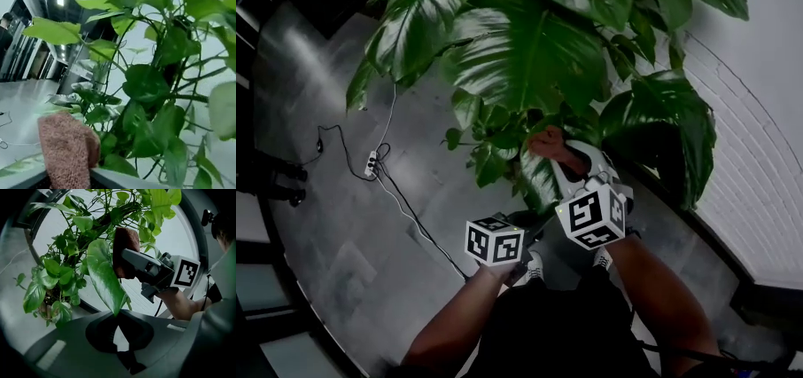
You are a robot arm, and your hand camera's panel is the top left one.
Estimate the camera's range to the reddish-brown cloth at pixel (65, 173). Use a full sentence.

The reddish-brown cloth at pixel (65, 173) appears at a camera distance of 2.5 in.

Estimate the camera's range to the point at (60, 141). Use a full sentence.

The point at (60, 141) appears at a camera distance of 3.1 in.

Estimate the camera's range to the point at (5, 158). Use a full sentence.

The point at (5, 158) appears at a camera distance of 28.8 in.

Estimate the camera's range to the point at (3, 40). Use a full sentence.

The point at (3, 40) appears at a camera distance of 46.2 in.

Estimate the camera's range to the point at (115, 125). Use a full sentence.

The point at (115, 125) appears at a camera distance of 11.0 in.

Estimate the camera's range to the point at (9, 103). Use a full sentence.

The point at (9, 103) appears at a camera distance of 68.9 in.

